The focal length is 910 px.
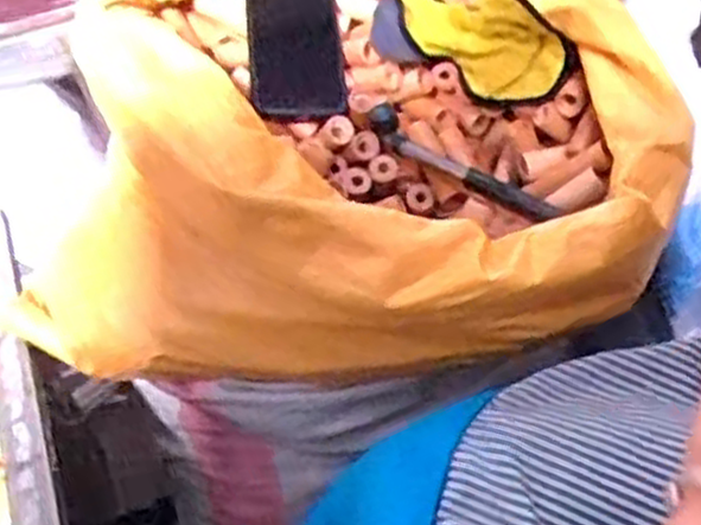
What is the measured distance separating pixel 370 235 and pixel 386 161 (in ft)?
0.510

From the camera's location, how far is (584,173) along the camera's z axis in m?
0.663

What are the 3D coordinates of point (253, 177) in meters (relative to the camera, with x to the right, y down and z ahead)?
(-0.064, -0.057, 0.611)

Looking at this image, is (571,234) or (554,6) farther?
(554,6)

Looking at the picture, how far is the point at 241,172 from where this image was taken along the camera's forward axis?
61.0 cm

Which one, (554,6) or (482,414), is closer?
(482,414)

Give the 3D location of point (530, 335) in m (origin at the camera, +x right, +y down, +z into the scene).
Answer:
(0.122, 0.050, 0.615)

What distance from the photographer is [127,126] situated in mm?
622

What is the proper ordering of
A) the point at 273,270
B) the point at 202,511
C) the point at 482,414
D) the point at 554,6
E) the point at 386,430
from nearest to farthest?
the point at 482,414 → the point at 273,270 → the point at 554,6 → the point at 386,430 → the point at 202,511

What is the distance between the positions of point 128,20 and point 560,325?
37.4 cm

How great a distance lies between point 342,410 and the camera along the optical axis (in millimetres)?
743

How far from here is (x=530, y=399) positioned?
53.6 centimetres

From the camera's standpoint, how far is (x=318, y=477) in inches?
31.08

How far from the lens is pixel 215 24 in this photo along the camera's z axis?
82.5 cm

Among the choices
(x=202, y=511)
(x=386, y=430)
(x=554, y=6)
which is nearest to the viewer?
(x=554, y=6)

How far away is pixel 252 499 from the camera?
82.6cm

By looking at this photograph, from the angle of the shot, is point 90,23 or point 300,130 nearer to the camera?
point 90,23

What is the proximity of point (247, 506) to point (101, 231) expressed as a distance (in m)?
0.285

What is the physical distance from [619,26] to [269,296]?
34.0 cm

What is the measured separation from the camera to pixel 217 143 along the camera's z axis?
61.4 centimetres

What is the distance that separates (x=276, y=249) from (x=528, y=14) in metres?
0.268

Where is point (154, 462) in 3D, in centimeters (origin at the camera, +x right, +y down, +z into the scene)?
(-23.0, 23.6, 109.1)

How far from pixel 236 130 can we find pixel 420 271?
0.526 ft
